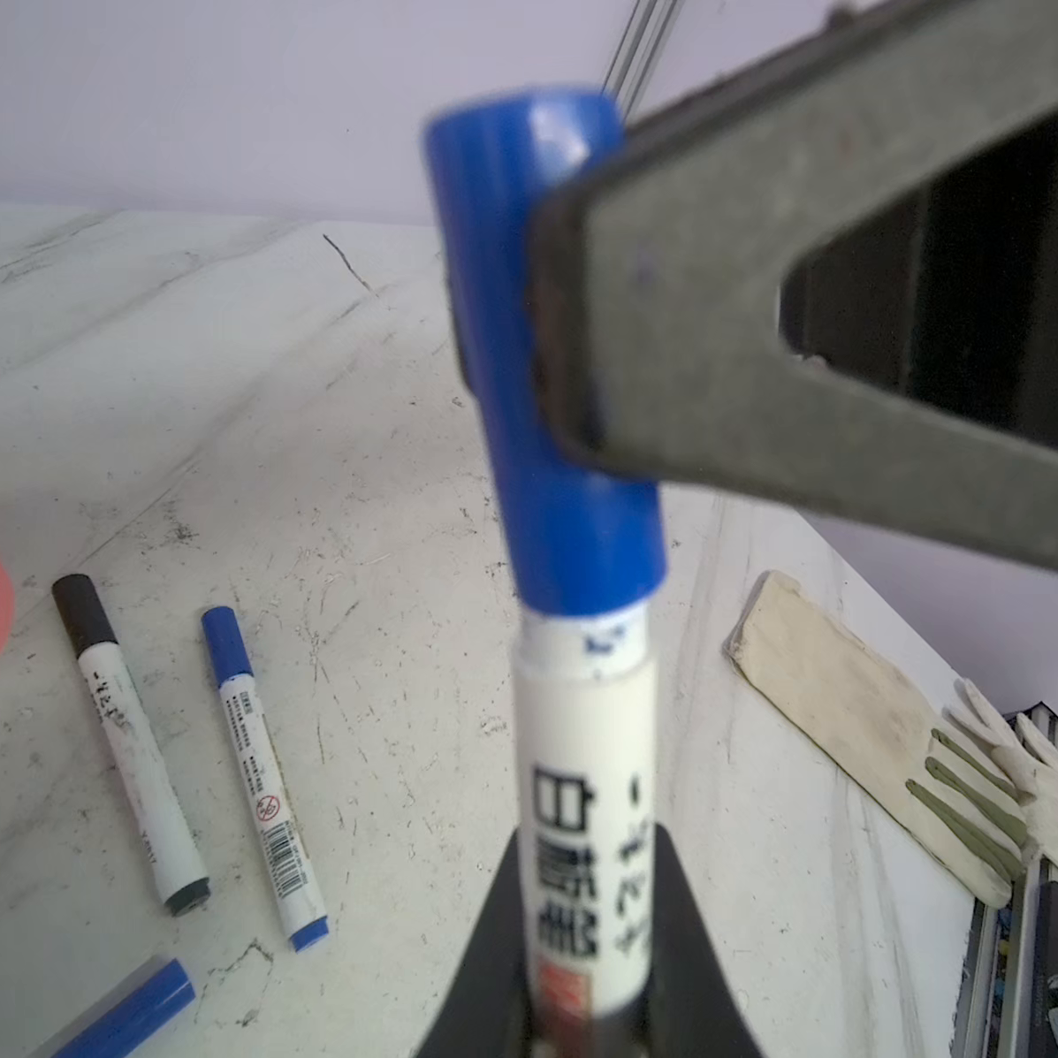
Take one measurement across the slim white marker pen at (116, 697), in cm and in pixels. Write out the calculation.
Real size ≈ 13.8 cm
Edge pixels: (73, 574), (192, 908)
Size in pixels = √((192 − 73)² + (908 − 574)²) = 355 px
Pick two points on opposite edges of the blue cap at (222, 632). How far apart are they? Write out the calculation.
Real size ≈ 3.1 cm
Edge pixels: (215, 607), (234, 676)
Size in pixels = √((234 − 215)² + (676 − 607)²) = 72 px
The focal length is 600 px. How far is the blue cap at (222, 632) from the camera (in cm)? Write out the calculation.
Depth = focal length × real size ÷ size in pixels = 600 × 3.1 ÷ 72 = 25.8 cm
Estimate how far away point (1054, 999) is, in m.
0.360
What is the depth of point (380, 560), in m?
0.341
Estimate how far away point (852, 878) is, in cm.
36.0
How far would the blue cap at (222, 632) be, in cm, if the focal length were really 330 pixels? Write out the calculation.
Depth = focal length × real size ÷ size in pixels = 330 × 3.1 ÷ 72 = 14.2 cm
